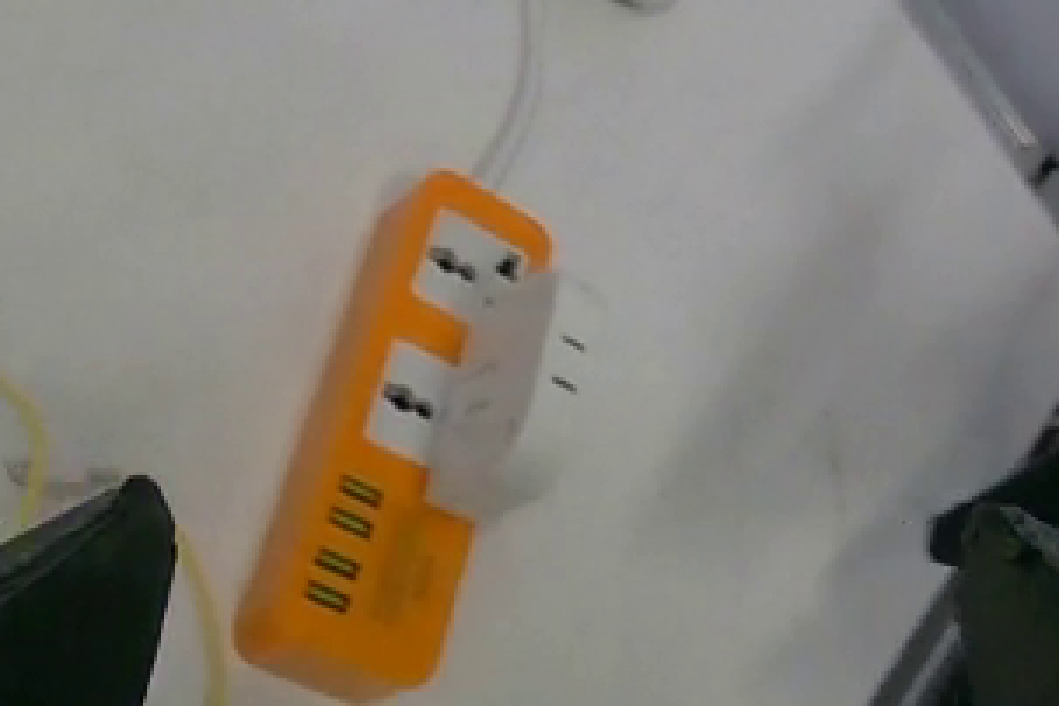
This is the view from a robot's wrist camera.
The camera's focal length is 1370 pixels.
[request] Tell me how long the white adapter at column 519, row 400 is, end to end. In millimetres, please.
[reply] about 70 mm
